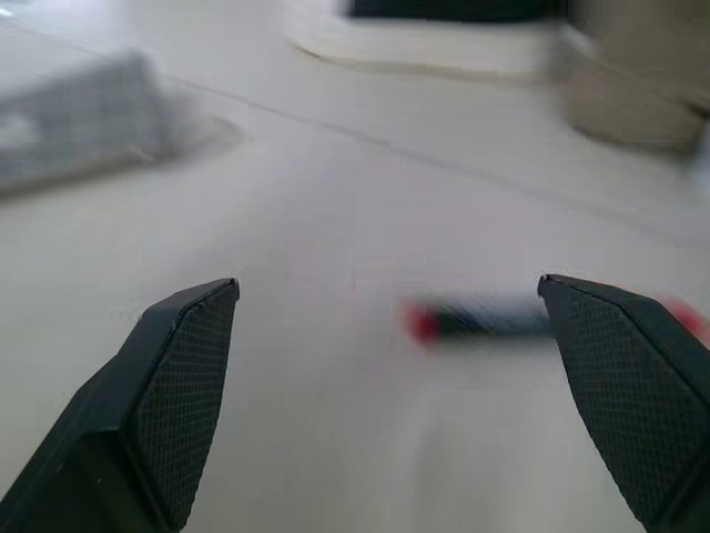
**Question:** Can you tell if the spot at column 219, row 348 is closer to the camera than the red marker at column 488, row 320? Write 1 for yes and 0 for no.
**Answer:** 1

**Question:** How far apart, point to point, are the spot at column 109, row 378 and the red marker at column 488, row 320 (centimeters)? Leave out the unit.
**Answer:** 15.8

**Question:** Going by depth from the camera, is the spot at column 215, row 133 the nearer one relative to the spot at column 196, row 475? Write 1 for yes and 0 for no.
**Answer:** 0

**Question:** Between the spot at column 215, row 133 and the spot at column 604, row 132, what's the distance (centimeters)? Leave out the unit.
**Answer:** 27.0

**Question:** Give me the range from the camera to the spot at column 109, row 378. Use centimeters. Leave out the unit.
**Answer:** 6.1

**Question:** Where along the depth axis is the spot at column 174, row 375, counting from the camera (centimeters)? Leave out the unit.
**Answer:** 6.7

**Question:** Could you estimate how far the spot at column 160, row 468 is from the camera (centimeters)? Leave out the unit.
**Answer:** 6.2

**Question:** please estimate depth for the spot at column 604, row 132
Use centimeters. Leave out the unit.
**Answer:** 29.5

